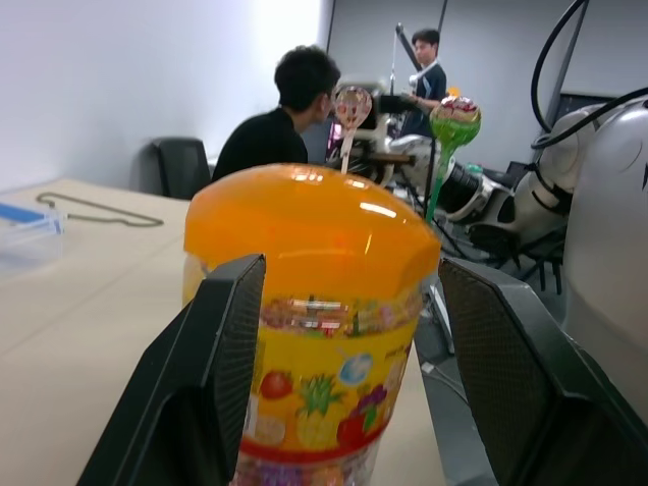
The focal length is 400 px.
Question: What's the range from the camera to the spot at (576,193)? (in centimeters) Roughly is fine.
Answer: about 33 cm

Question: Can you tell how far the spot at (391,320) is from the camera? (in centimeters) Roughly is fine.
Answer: about 19 cm

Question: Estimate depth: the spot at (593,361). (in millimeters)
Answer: about 64 mm

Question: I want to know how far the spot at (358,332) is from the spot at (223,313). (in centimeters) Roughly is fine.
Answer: about 12 cm

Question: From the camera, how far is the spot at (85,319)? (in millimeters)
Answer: about 419 mm

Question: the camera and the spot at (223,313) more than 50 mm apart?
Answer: yep

